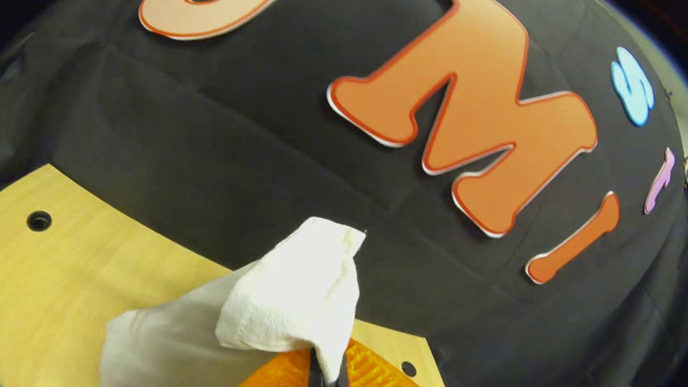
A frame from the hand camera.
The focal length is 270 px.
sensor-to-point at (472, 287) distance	18.3 inches
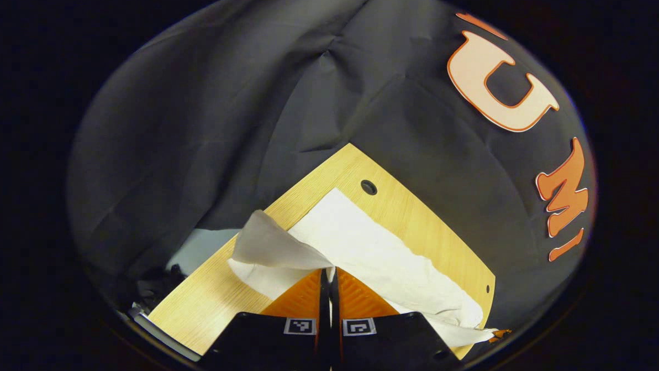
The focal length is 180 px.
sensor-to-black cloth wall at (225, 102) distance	11.9 inches
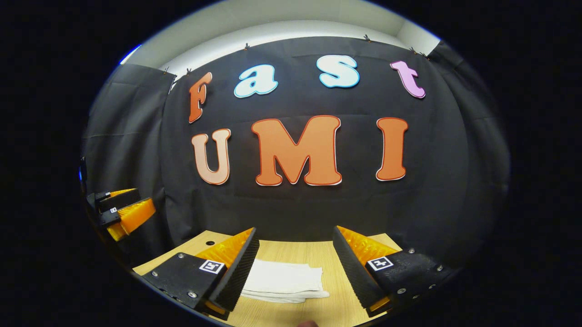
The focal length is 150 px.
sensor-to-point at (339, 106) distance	21.0 inches
